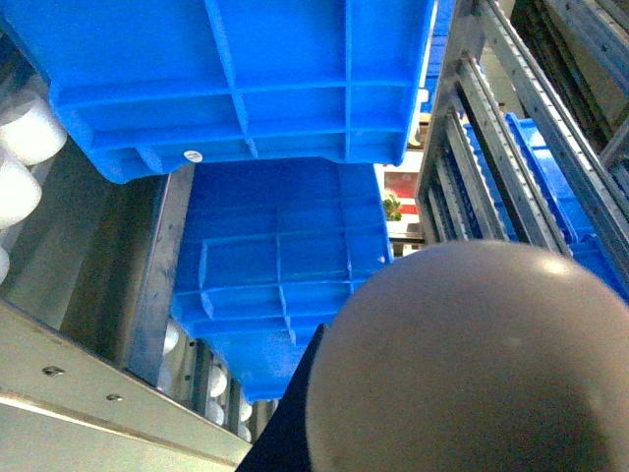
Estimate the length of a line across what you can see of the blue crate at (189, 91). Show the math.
Real size ≈ 15.6 cm
Opposite edges: (51, 91), (416, 91)
Size in the image = 416 − 51 = 365 px
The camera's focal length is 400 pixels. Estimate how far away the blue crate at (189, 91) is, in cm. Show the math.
Depth = focal length × real size ÷ size in the image = 400 × 15.6 ÷ 365 = 17.1 cm
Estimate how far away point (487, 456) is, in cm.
6.2
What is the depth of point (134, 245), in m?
0.225
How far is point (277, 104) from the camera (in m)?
0.177
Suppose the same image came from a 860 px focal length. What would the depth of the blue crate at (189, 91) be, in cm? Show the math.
Depth = focal length × real size ÷ size in the image = 860 × 15.6 ÷ 365 = 36.8 cm
